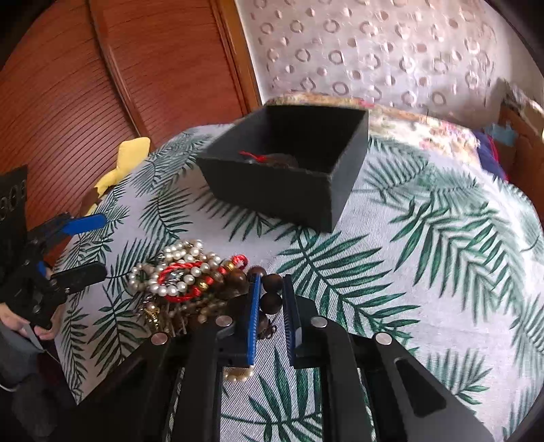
[request] Tell me how far it is between pixel <304, 94> and pixel <258, 224>. Give it in centimeters. Round it. Digits only.
[reply] 136
[request] depth from camera for pixel <420, 217>
Give it in centimeters. Round it. Digits only.
[reply] 15
[request] Which object has the greater depth, pixel <94, 252> or pixel <304, 94>?
[reply] pixel <304, 94>
[request] Give the depth of pixel <258, 224> relative to the camera. Give it in centimeters. Round it. Digits only.
[reply] 18
[request] Pixel <151, 347> — depth? Give it in centimeters. Round it. Digits only.
[reply] 6
[request] Relative to the camera, is pixel <126, 219> farther off than pixel <299, 276>?
[reply] yes
[request] What's the spatial distance between pixel <151, 347> and pixel <299, 276>? Give it in centimeters. Round it. Digits only.
[reply] 10
[request] How far from pixel <420, 217> is pixel <94, 252>? Give it in centimeters. Round it. Digits only.
[reply] 39
